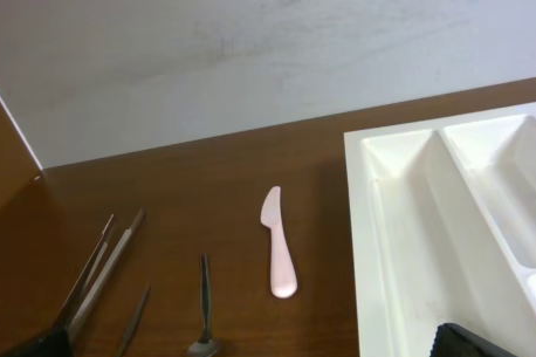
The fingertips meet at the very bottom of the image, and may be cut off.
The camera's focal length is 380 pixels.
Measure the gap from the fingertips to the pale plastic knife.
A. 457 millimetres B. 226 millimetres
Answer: B.
